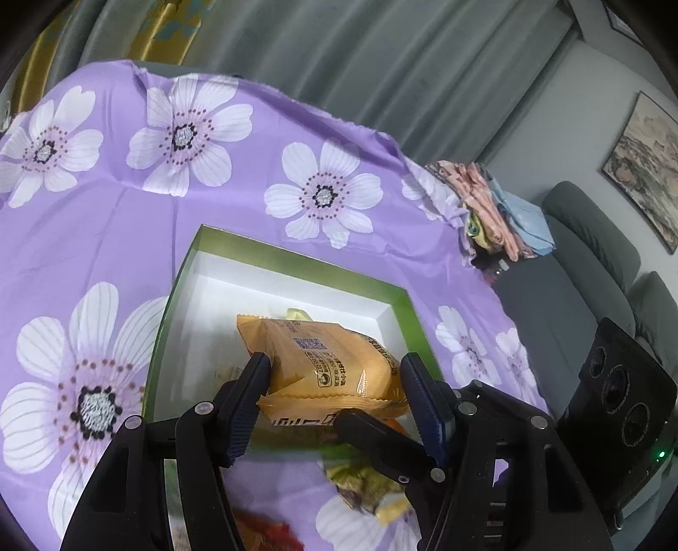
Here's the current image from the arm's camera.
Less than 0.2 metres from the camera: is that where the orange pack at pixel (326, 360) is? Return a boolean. true
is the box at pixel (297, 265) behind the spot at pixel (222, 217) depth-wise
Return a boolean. false
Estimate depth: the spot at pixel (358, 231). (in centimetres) ~51.2 centimetres
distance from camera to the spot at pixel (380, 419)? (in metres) ~0.122 metres
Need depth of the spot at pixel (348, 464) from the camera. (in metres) ~0.203 metres
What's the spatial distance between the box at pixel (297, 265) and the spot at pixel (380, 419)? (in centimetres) ~20.2 centimetres
